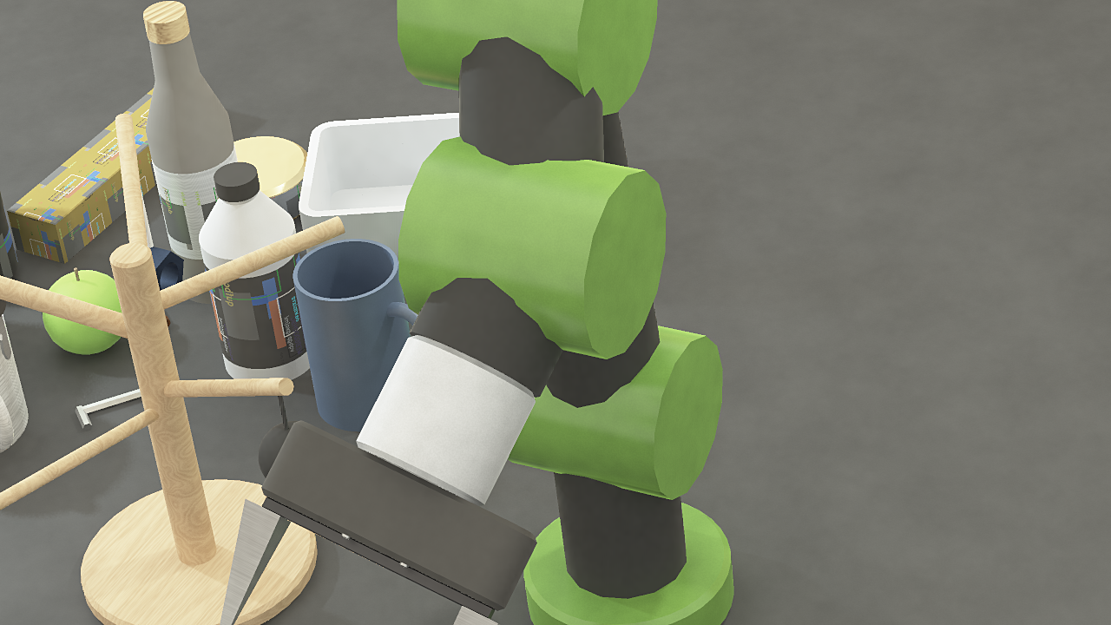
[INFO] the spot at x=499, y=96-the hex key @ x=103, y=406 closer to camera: The spot at x=499, y=96
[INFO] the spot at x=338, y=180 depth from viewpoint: 7.9 ft
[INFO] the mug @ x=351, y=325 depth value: 6.9 ft
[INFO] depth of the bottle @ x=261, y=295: 7.1 ft
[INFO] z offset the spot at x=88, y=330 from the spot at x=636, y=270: 1.9 ft
